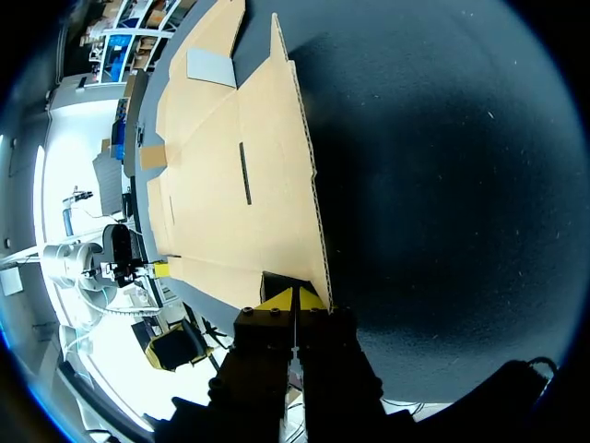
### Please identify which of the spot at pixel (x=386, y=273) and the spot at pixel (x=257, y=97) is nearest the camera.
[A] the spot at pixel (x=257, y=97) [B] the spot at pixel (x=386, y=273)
B

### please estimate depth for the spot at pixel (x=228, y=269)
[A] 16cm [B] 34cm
A

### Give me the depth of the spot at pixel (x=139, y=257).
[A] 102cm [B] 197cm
A

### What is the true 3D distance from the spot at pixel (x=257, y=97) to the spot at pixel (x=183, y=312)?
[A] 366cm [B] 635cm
A

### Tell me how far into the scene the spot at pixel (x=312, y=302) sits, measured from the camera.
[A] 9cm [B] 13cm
A

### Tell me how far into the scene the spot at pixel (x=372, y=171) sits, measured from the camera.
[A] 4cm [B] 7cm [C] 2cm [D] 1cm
B

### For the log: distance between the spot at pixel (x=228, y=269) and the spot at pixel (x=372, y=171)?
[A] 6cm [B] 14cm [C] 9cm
B

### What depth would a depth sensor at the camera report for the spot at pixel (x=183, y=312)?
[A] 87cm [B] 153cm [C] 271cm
C

